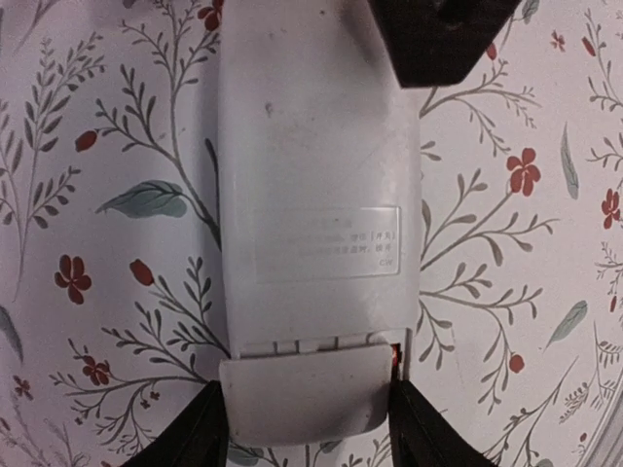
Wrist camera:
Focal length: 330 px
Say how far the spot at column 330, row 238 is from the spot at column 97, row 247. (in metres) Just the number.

0.078

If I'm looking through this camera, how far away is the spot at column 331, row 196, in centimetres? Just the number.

8.0

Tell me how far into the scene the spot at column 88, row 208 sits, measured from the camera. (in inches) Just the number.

3.7

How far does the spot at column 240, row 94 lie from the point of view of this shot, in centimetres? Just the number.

7.7

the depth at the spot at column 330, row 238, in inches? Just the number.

3.2

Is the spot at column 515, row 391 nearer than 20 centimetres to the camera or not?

yes

